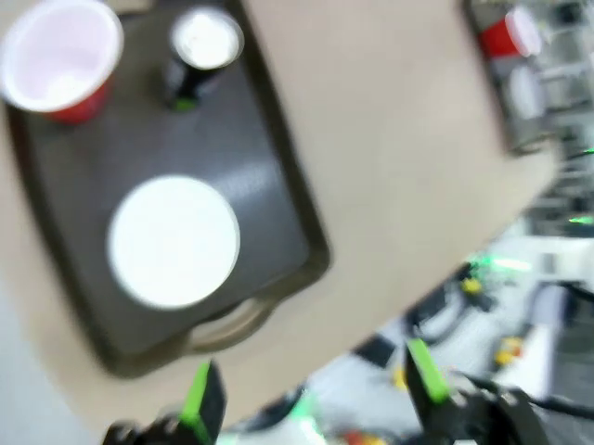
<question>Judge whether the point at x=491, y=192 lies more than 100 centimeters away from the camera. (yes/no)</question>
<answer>No.</answer>
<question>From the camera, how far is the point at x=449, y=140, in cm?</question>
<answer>Approximately 52.9 centimeters.</answer>
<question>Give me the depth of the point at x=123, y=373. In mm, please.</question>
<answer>Approximately 292 millimeters.</answer>
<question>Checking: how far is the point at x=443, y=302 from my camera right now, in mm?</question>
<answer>Approximately 735 millimeters.</answer>
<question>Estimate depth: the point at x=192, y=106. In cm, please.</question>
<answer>Approximately 31.9 centimeters.</answer>
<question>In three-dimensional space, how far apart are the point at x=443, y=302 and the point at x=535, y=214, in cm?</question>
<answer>Approximately 243.8 centimeters.</answer>
